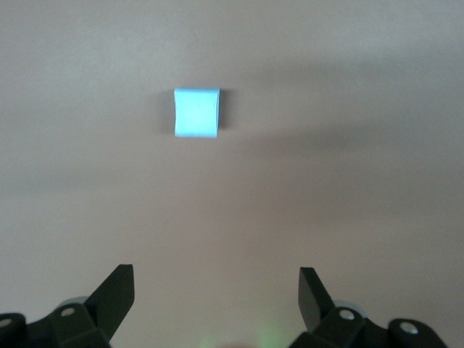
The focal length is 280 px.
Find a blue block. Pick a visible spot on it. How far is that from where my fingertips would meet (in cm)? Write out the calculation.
Where the fingertips would meet: pixel (216, 283), depth ≈ 16.4 cm
Blue block: pixel (197, 105), depth ≈ 38.9 cm
Forward = object depth - fingertip depth = 38.9 - 16.4 = 22.5 cm
Right of the fingertips ≈ -4.0 cm
Down from the fingertips ≈ -16.1 cm
Distance = √(forward² + right² + down²) = √(22.5² + (-4.0)² + (-16.1)²) = 28.0 cm
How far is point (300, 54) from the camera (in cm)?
41.1
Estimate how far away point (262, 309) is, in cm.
57.9
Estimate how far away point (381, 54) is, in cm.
41.2
